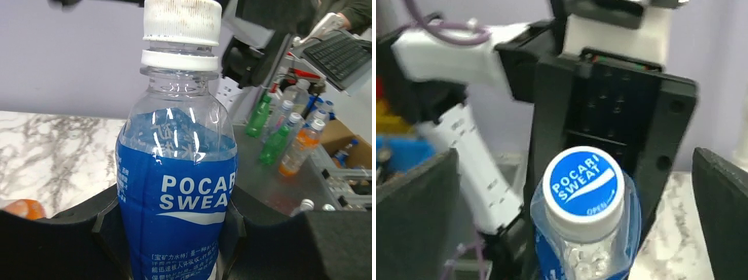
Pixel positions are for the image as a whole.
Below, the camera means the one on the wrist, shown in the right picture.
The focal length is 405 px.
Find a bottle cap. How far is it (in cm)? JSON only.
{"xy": [584, 183], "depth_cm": 14.1}
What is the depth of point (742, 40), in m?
0.723
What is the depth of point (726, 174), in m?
0.111
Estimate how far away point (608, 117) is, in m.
0.239
